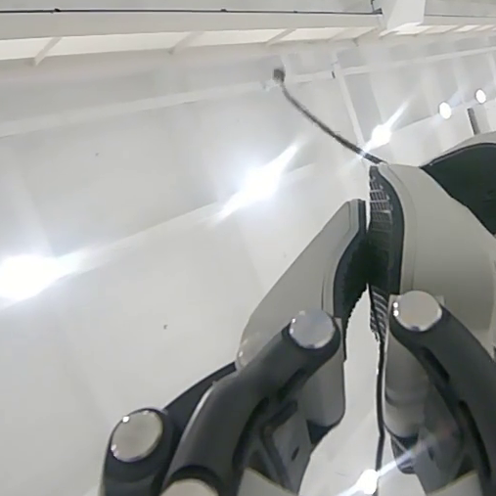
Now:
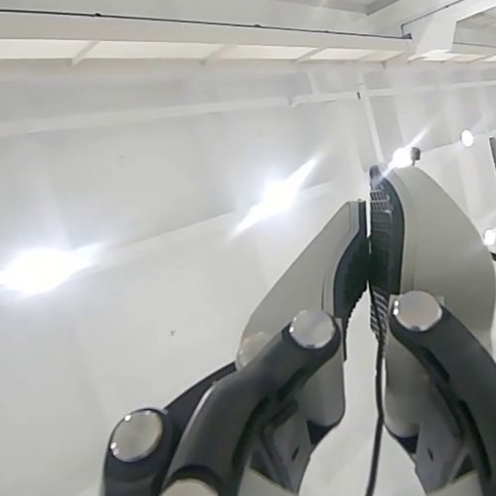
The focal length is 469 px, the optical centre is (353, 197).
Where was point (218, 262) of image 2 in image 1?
[204, 253]
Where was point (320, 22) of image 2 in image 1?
[287, 2]
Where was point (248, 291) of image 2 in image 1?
[236, 279]
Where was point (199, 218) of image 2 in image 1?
[180, 210]
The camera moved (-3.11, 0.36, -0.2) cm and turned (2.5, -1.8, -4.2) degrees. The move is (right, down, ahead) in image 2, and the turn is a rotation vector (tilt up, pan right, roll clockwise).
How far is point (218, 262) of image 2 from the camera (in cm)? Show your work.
In image 1: (204, 253)
Lens distortion: small
Corrected for the turn = (204, 253) rotated by (-2.5, 1.8, 4.2) degrees = (215, 263)
Shift in x = 215 - 218 = -3 px, too small to triangulate
Depth by eye ≈ 375.4 cm
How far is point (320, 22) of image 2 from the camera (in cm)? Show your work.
In image 1: (287, 2)
Lens distortion: small
Corrected for the turn = (287, 2) rotated by (-2.5, 1.8, 4.2) degrees = (316, 23)
Shift in x = 316 - 320 = -4 px, too small to triangulate
Depth by eye ≈ 457.4 cm
